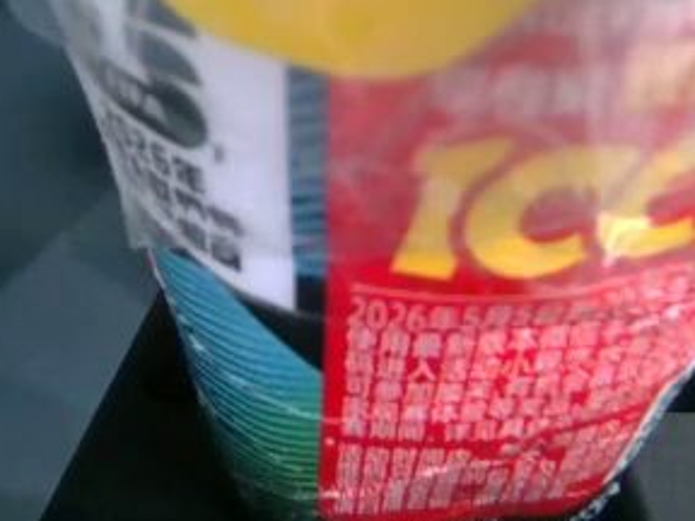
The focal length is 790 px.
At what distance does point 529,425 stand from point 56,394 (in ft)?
0.942

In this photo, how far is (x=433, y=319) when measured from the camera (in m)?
0.051

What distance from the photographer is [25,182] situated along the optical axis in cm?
38.4

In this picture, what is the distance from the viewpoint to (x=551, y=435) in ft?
0.200

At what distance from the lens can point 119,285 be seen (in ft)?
1.180

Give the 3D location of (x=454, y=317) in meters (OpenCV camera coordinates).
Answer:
(0.007, 0.003, 0.050)

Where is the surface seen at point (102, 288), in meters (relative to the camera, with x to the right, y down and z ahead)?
(-0.109, 0.012, 0.356)

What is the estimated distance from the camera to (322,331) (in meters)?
0.052

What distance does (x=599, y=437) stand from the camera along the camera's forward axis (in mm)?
63

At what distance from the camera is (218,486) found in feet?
0.242

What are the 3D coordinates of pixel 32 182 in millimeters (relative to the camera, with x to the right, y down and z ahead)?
(-154, -39, 385)

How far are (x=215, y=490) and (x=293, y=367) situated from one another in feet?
0.080

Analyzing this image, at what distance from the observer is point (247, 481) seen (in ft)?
0.225

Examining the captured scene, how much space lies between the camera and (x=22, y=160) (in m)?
0.393

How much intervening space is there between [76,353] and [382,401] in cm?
29.7
